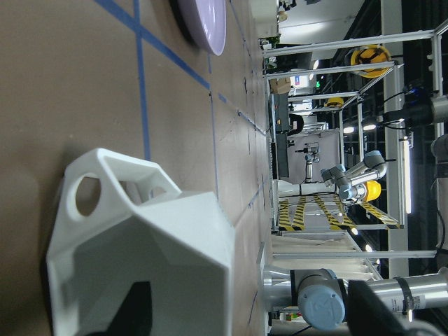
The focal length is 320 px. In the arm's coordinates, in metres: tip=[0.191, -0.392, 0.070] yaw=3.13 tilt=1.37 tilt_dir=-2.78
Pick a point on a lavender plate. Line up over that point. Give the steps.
Lavender plate: pixel (206, 38)
Where the gripper would land: (106, 284)
Error right in the picture ≈ 0.113 m
Error up in the picture ≈ 0.235 m
Picture right, in the arm's axes = (cos(yaw), sin(yaw)) = (cos(3.13), sin(3.13)) = (-1.000, 0.012)
Picture up, in the arm's axes = (-sin(yaw), cos(yaw)) = (-0.012, -1.000)
Move = error right × picture right + error up × picture up = 0.113 × (-1.000, 0.012) + 0.235 × (-0.012, -1.000) = (-0.116, -0.234) m
Target = tip + move = (0.191, -0.392) + (-0.116, -0.234) = (0.075, -0.626) m
Length of the move = √((-0.116)² + (-0.234)²) = 0.261 m
Lined up already (within 0.02 m)? 0.261 ≥ 0.02, so no
